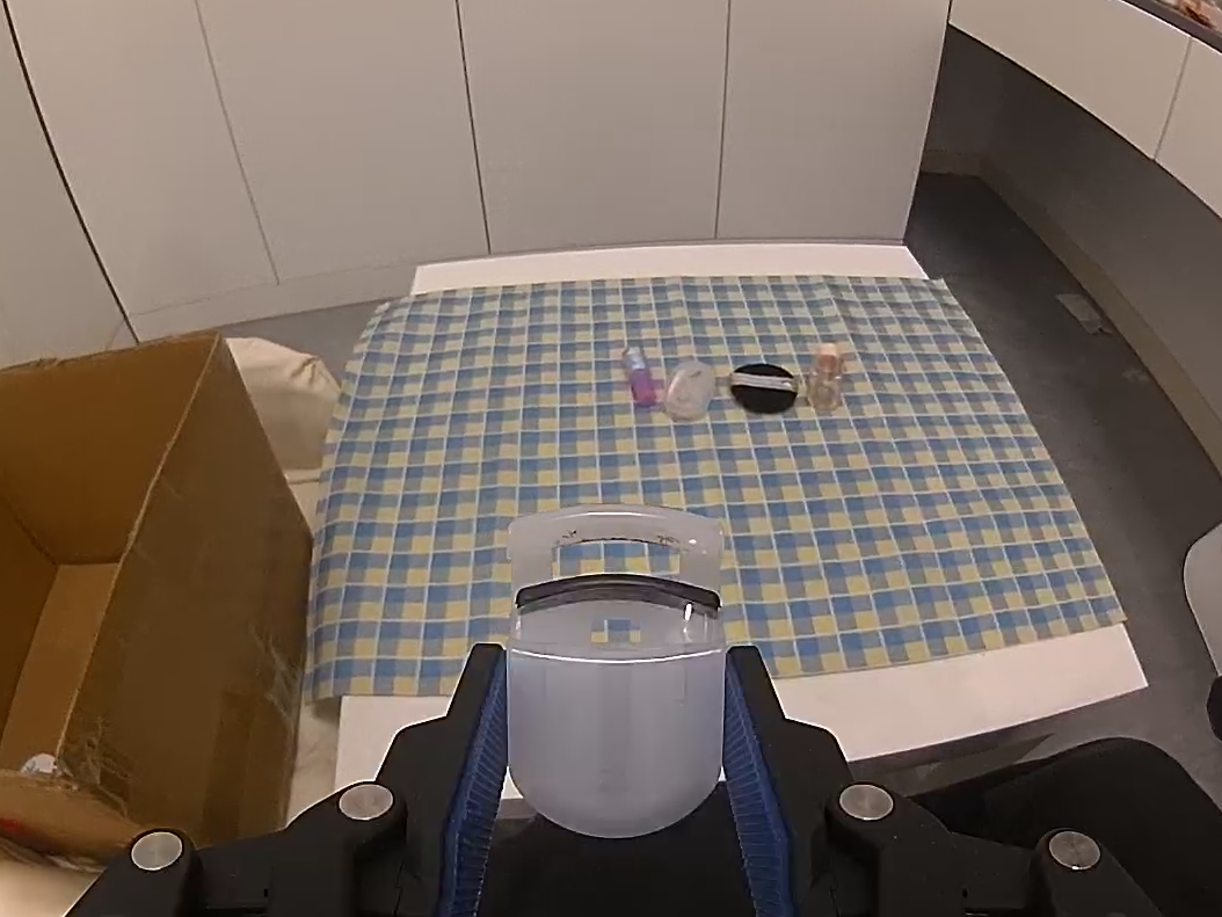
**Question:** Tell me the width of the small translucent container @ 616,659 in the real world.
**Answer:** 3.6 cm

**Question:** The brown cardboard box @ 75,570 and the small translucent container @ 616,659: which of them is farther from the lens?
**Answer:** The brown cardboard box

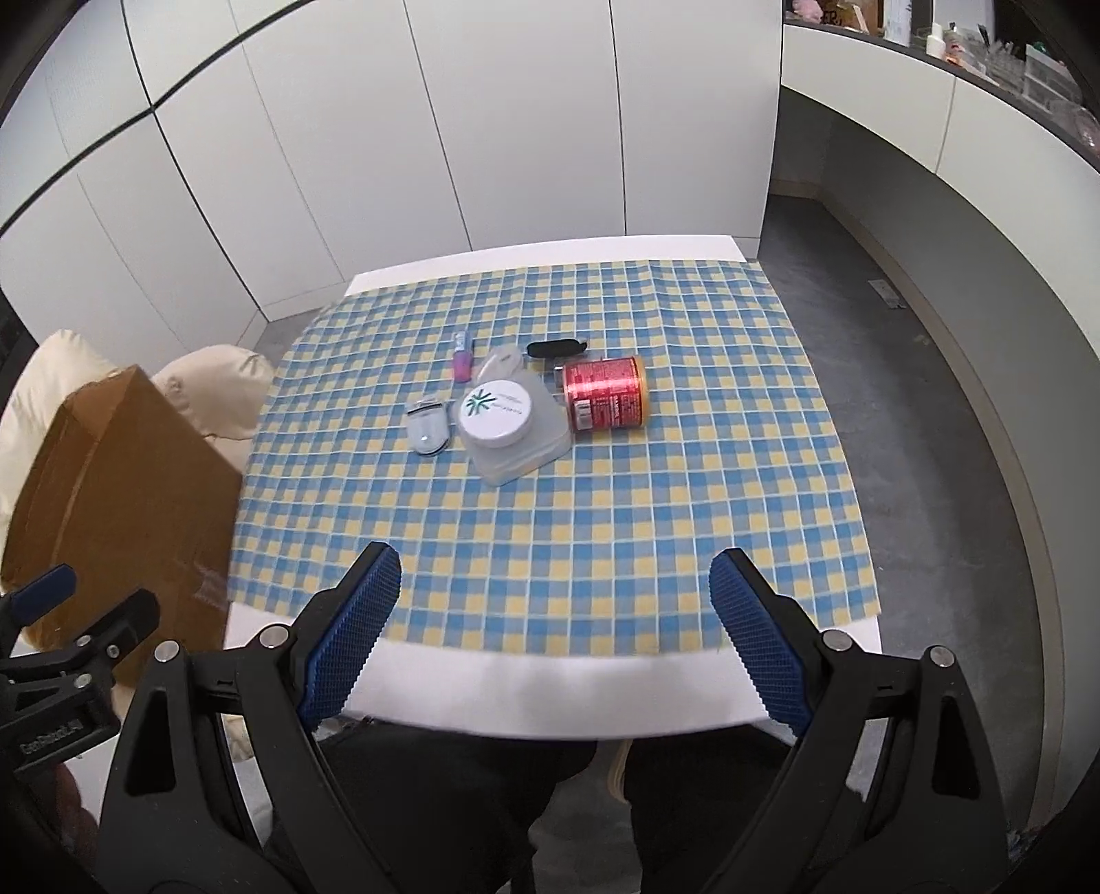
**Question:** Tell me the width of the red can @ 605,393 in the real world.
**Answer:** 6.0 cm

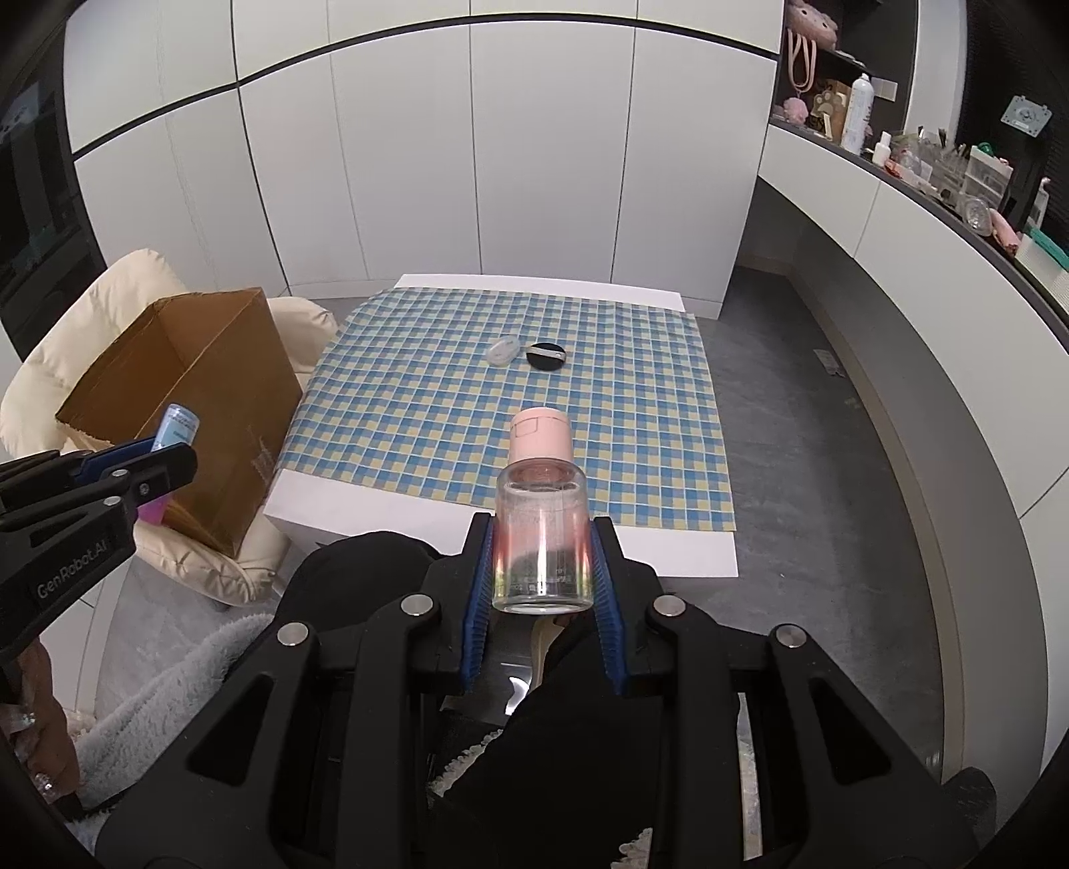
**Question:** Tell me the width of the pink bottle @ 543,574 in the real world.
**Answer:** 2.6 cm

